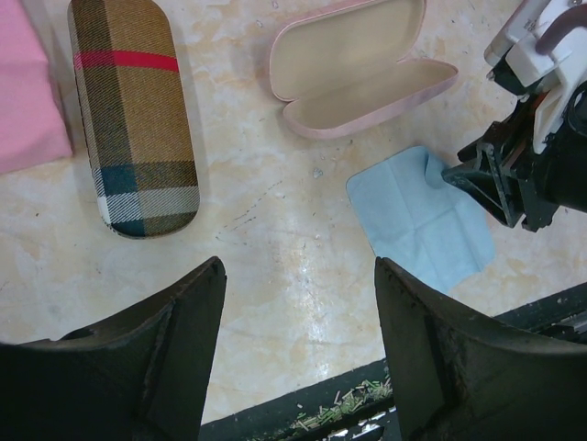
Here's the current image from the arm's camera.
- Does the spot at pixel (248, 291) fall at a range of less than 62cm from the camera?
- Yep
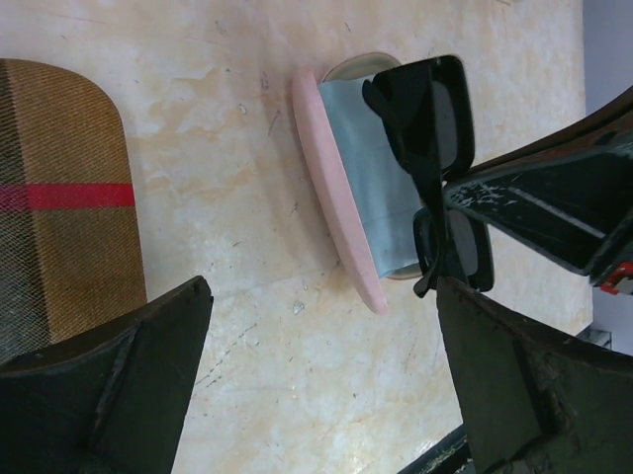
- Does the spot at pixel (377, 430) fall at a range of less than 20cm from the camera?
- Nope
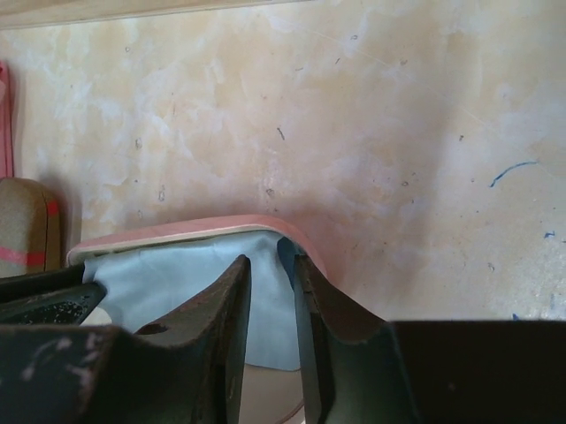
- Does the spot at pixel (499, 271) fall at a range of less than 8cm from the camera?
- Nope
